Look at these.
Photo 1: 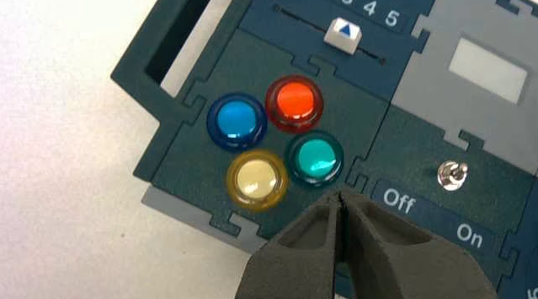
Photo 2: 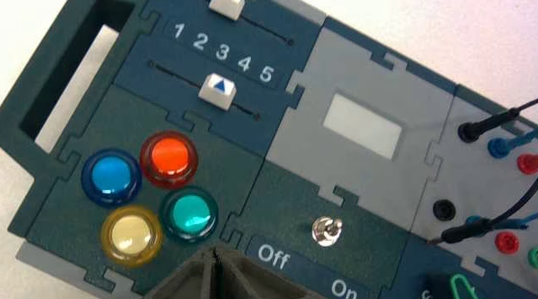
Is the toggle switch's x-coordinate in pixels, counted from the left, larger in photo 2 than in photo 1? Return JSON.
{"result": "no"}

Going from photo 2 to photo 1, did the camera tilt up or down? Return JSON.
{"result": "down"}

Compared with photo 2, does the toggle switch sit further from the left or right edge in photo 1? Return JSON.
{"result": "left"}

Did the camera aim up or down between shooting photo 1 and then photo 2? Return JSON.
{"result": "up"}

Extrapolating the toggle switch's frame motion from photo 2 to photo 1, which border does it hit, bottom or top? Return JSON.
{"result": "top"}

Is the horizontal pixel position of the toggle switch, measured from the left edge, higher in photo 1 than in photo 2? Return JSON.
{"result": "yes"}

